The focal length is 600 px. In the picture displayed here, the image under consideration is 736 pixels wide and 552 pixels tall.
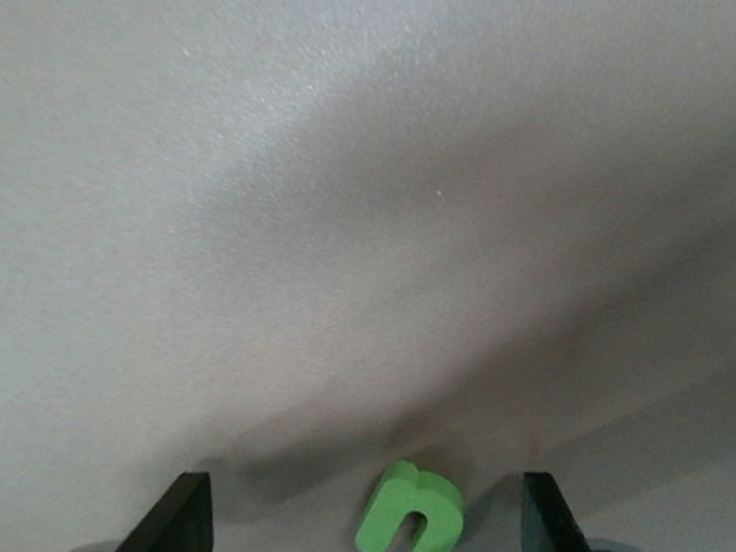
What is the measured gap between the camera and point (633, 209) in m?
0.13

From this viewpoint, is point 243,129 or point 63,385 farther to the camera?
point 63,385

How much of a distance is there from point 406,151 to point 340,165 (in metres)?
0.01

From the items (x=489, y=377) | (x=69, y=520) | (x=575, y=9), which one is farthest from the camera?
(x=69, y=520)

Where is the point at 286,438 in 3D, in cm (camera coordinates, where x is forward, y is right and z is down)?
(15.3, -2.0, 4.1)

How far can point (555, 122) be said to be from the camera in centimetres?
12.7

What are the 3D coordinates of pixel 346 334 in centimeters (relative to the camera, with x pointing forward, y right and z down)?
(14.4, -0.5, 1.4)

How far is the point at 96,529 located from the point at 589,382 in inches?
5.35

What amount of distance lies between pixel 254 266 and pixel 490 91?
6.7cm

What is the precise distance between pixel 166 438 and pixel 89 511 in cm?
3.2

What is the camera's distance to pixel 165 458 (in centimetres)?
15.8

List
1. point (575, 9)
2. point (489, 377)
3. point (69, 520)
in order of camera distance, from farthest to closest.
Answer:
point (69, 520)
point (489, 377)
point (575, 9)

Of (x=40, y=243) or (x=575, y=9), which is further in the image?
(x=40, y=243)

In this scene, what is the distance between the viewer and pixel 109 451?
0.523ft

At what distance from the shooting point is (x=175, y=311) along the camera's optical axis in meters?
0.15

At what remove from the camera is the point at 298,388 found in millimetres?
149

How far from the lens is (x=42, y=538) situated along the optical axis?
6.62 inches

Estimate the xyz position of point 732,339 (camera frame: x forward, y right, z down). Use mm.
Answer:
(134, 85, 15)

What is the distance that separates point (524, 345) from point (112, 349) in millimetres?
102

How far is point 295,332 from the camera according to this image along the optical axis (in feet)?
0.48

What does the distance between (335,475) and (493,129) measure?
3.70 inches

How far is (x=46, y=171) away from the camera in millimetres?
143
